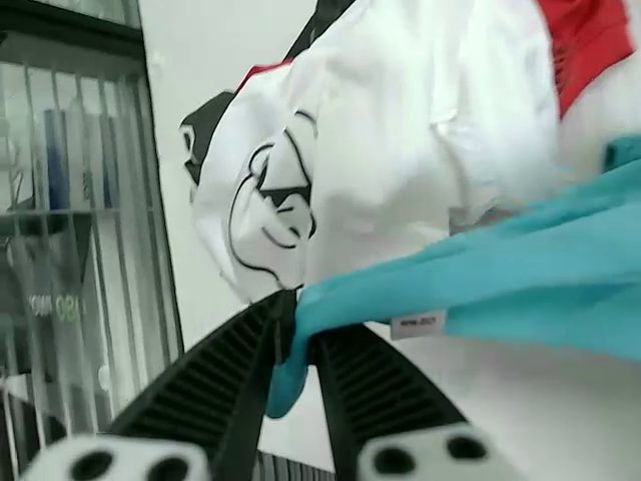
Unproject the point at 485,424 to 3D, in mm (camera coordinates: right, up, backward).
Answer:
(96, -105, -263)

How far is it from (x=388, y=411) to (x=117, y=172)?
0.556 m

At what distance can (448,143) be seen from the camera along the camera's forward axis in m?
0.217

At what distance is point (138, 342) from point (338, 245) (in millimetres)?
401

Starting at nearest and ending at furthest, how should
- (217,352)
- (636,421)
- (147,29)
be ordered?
(217,352), (636,421), (147,29)

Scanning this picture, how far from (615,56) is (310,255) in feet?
0.548

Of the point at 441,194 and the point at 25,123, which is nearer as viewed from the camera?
the point at 441,194

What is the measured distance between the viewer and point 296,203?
0.235 meters

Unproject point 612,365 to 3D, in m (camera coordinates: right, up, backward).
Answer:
(0.142, -0.060, -0.220)

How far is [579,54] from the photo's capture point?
208 mm

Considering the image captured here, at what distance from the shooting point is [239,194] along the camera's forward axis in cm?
23.5

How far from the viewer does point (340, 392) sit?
3.70 inches

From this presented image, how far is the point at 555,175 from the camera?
222 mm

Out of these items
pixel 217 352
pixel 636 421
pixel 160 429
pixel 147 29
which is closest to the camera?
pixel 160 429

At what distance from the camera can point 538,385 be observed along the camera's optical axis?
0.243 metres

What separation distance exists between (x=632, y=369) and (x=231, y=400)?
0.687 feet

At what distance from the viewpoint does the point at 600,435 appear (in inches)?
8.84

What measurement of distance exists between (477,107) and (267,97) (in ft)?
0.367

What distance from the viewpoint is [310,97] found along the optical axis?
0.236m

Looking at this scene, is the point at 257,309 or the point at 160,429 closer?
the point at 160,429

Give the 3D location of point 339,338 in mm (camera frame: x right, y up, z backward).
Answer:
(5, -24, -114)

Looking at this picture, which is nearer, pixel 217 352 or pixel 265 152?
pixel 217 352

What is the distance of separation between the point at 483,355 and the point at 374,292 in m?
0.173
